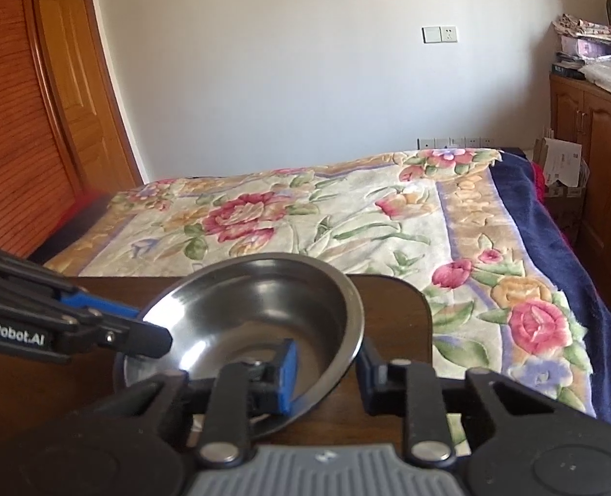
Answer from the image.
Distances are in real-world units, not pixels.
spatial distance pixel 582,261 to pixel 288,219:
133 centimetres
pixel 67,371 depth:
22 centimetres
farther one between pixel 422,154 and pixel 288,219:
Pixel 422,154
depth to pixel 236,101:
190 centimetres
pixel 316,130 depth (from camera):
190 centimetres
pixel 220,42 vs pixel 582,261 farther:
Pixel 220,42
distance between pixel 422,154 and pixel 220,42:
135 centimetres
